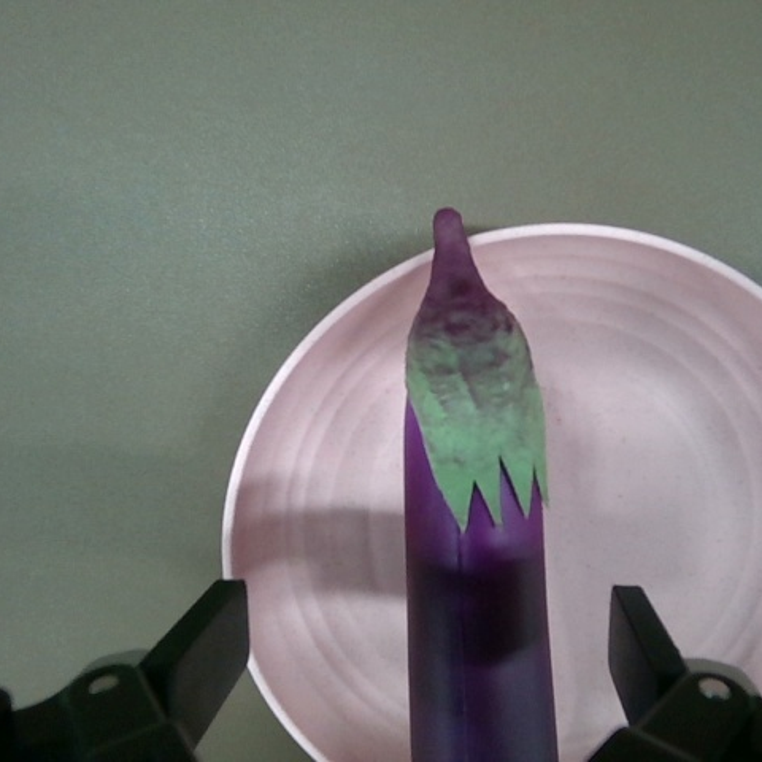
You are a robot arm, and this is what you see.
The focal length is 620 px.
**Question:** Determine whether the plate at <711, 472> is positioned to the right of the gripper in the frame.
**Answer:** yes

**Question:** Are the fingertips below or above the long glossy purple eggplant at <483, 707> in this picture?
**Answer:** above

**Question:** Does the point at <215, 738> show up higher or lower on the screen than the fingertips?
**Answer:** lower

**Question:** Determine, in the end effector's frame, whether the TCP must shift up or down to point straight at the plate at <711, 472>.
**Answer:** up

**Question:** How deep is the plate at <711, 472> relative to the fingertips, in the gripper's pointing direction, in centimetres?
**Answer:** 4.0 cm

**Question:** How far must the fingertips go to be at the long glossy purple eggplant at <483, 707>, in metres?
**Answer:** 0.026 m

